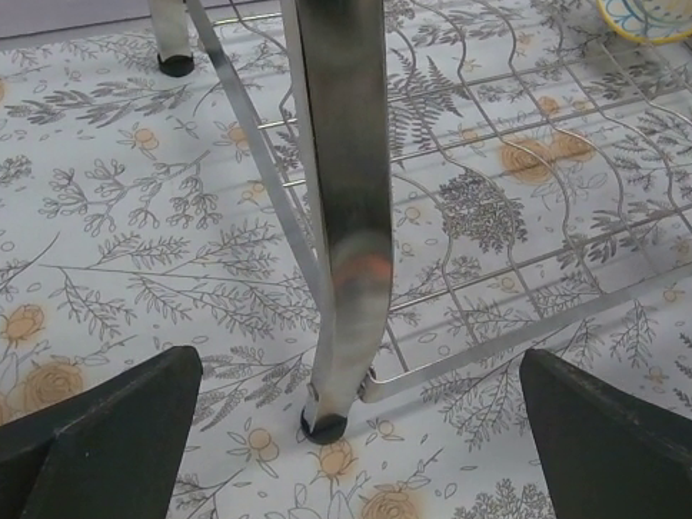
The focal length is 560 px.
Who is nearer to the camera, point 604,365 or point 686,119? point 604,365
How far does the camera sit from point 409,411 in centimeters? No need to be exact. 29
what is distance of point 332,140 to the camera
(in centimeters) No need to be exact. 13
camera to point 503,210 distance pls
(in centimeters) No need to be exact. 36
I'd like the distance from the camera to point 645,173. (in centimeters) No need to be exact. 39
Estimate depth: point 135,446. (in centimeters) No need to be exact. 11
